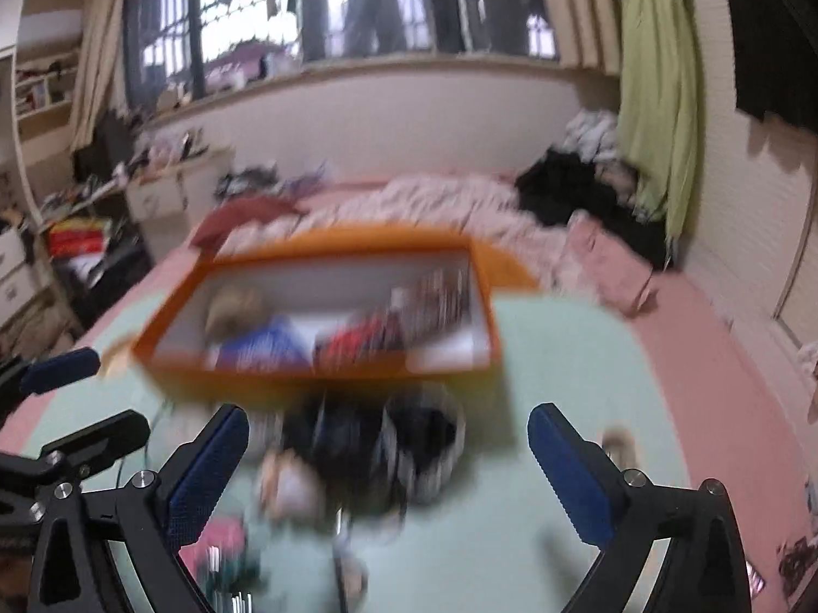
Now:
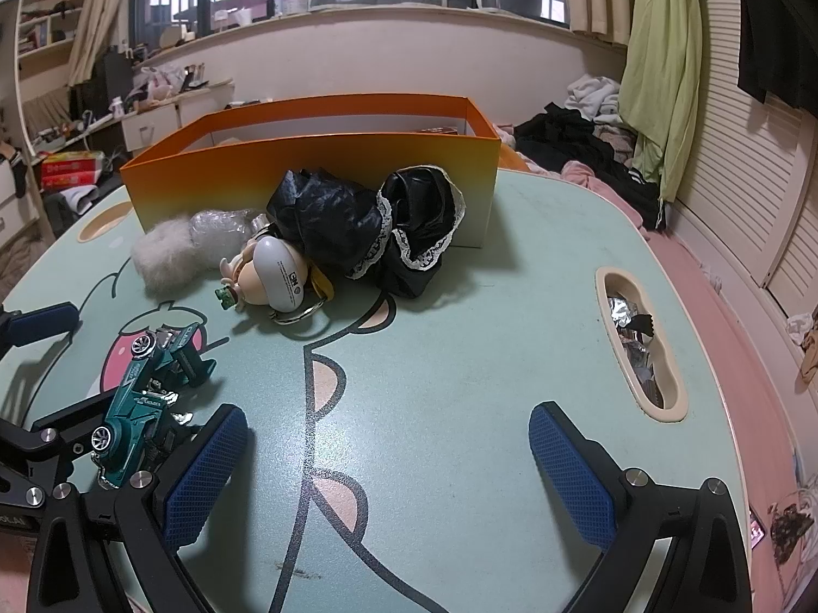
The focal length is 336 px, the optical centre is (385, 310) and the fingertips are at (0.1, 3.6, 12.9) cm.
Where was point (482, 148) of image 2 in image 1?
[480, 373]
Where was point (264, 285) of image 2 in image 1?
[292, 506]
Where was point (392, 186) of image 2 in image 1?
[398, 411]
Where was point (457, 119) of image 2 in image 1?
[460, 261]
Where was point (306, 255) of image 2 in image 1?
[325, 477]
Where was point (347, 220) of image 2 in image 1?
[357, 451]
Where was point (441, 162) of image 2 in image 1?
[441, 378]
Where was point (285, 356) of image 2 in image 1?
[318, 554]
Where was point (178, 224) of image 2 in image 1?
[198, 417]
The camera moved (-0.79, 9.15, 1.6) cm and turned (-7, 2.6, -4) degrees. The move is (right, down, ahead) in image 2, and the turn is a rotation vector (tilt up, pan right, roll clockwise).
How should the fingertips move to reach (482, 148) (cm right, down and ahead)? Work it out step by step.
Match in image 1: (480, 373)
Lens distortion: too large to triangulate
Depth: about 14.6 cm
Right of the camera: about 4.8 cm
Down from the camera: about -8.0 cm
Offset = (right, down, depth) - fingertips = (4.8, -8.0, 14.6) - (0.1, 3.6, 12.9) = (4.7, -11.6, 1.7) cm
Would the fingertips close on that exact spot? no
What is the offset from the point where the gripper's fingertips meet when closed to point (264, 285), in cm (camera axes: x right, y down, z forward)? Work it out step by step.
Match in image 1: (292, 506)
Lens distortion: too large to triangulate
Depth: about 14.2 cm
Right of the camera: about -5.4 cm
Down from the camera: about -1.1 cm
Offset = (right, down, depth) - fingertips = (-5.4, -1.1, 14.2) - (0.1, 3.6, 12.9) = (-5.5, -4.7, 1.3) cm
Would the fingertips close on that exact spot? no
